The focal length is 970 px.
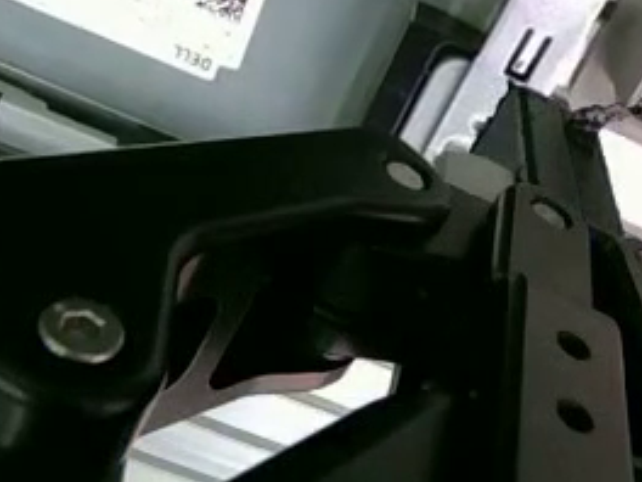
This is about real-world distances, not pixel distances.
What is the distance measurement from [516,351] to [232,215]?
0.03m

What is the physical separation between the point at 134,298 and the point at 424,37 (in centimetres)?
12.3

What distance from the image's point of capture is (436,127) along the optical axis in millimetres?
199

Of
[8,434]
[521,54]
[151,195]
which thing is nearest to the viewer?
[8,434]

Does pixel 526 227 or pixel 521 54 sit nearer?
pixel 526 227

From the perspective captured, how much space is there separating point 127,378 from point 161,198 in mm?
24

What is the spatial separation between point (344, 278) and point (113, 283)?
0.03 meters

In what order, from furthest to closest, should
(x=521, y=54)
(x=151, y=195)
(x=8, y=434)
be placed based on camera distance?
1. (x=521, y=54)
2. (x=151, y=195)
3. (x=8, y=434)

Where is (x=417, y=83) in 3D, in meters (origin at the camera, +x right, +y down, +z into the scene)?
(0.020, -0.032, 0.196)

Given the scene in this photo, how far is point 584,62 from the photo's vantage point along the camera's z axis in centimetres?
35.8

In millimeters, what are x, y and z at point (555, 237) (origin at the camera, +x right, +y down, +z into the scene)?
(28, 0, 114)

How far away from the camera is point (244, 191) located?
101mm

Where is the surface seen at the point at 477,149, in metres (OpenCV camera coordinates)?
(0.026, -0.015, 0.155)

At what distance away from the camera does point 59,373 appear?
7.4cm

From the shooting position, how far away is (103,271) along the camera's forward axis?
0.08 metres

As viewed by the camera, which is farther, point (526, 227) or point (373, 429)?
point (526, 227)

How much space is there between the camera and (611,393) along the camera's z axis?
0.285 feet

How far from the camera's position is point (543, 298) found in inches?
3.83

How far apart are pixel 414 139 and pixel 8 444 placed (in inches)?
5.48

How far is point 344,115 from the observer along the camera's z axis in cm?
21.5

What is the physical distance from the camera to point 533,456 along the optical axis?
0.247 ft
